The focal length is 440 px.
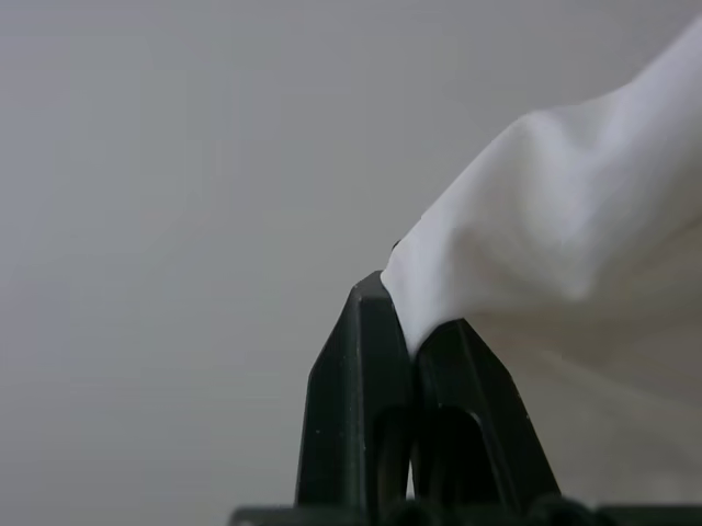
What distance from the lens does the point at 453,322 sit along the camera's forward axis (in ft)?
0.232

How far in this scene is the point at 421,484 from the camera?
0.230 ft

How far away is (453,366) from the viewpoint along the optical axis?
2.57 inches

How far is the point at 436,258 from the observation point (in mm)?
76

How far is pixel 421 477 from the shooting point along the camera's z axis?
0.069 meters

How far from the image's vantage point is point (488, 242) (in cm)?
7.8

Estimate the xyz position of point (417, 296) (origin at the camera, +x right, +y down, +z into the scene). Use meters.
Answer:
(0.011, 0.005, 0.074)

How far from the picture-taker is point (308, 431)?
0.207 feet

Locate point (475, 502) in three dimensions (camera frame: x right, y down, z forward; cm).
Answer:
(1.9, 3.6, 6.5)

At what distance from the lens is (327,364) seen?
0.070 meters

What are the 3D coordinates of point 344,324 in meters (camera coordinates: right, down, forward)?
(-0.001, 0.010, 0.074)

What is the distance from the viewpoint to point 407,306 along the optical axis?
7.4cm
